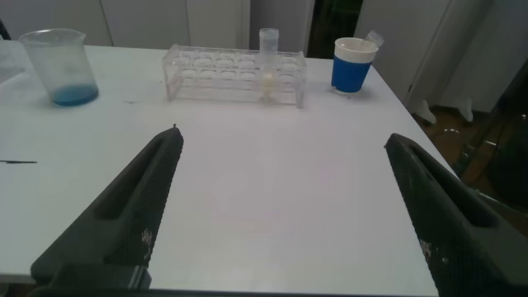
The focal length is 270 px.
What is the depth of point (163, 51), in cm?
64.9
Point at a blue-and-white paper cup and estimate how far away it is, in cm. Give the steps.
Position in the image: (356, 49)
Edge pixels: (352, 92), (357, 38)
Size in the image = sqrt((357 - 352)**2 + (92 - 38)**2) = 54 px
Physical size ~ 10.0 cm
Depth = focal length * physical size / size in the image = 270 * 10.0 / 54 = 50.0 cm
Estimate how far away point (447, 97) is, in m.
1.799
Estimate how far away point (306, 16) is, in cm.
110.5
